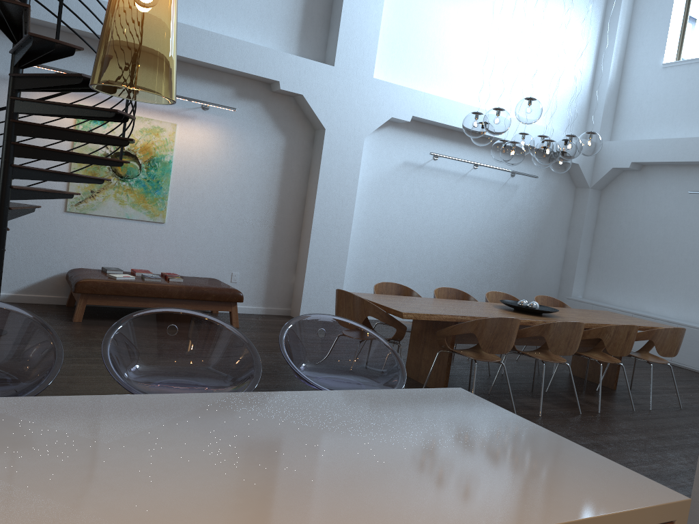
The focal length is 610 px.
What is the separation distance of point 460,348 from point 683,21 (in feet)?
22.4

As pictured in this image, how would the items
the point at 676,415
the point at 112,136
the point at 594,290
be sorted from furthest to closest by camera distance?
1. the point at 594,290
2. the point at 676,415
3. the point at 112,136

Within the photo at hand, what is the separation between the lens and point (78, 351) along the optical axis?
5109 mm

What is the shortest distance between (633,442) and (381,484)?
419cm

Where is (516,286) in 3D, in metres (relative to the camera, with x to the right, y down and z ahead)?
(2.85, 0.43, 10.36)

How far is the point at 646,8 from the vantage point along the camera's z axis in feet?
33.4

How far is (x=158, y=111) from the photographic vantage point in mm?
7137

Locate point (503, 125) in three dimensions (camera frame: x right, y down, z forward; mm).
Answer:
(1319, -1173, 5188)

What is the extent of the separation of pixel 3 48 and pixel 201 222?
2.77 m

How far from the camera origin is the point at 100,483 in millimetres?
1170

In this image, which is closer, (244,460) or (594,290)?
(244,460)

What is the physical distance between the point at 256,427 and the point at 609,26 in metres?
11.0

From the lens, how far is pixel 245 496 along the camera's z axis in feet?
3.94

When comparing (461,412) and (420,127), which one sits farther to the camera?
(420,127)

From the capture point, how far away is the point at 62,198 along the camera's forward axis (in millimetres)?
5959

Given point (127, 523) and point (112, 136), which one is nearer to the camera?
point (127, 523)

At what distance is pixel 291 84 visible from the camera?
24.9ft

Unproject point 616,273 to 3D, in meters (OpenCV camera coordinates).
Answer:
(4.52, 0.19, 10.23)

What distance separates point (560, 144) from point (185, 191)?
435 cm

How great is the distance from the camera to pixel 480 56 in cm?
933

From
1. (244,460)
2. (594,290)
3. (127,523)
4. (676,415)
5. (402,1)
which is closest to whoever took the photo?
(127,523)

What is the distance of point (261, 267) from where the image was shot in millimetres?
8033

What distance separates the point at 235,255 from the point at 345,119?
2.30 m
